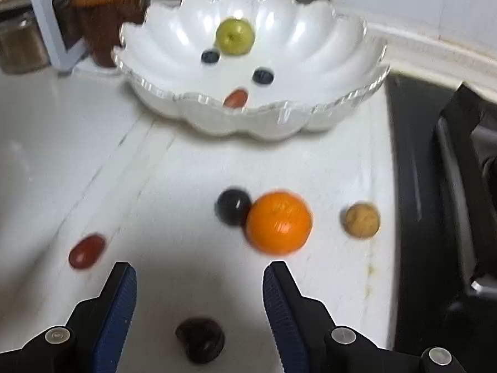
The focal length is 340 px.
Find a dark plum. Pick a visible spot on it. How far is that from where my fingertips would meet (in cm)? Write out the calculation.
Where the fingertips would meet: pixel (201, 272), depth ≈ 12.9 cm
Dark plum: pixel (233, 206), depth ≈ 23.8 cm
Ahead = object depth - fingertip depth = 23.8 - 12.9 = 10.9 cm
Right of the fingertips ≈ 2.3 cm
Down from the fingertips ≈ -1.7 cm
Straight-line distance = √(ahead² + right² + down²) = √(10.9² + 2.3² + (-1.7)²) = 11.3 cm
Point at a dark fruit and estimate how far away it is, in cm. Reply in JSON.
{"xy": [199, 339], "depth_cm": 17.5}
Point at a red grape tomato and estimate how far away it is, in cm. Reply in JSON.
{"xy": [86, 251], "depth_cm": 22.8}
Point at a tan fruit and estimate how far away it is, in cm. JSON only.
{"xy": [361, 220], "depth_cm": 22.0}
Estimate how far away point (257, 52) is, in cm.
41.0
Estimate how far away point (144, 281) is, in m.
0.23
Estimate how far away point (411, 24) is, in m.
0.37
